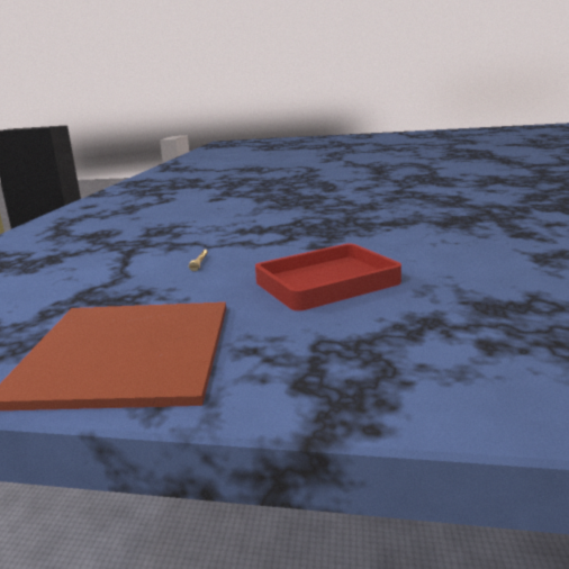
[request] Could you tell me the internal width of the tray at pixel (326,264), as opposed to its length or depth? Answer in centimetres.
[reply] 5.0 centimetres.
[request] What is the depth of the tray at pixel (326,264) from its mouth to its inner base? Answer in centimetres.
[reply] 0.9 centimetres.
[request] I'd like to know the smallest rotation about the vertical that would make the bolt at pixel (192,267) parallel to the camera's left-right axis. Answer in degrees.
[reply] 84 degrees.
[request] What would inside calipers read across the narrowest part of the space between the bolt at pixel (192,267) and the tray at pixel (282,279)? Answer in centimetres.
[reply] 4.7 centimetres.
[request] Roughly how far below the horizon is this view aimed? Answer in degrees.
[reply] 22 degrees.
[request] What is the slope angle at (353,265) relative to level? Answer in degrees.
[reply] 1 degree.
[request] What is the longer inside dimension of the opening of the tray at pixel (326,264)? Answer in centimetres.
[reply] 7.0 centimetres.
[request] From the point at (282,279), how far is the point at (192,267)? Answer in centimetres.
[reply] 6.9 centimetres.
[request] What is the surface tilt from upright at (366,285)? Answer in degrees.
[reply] 0 degrees.
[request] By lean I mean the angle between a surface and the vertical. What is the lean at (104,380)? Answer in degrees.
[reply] 90 degrees.
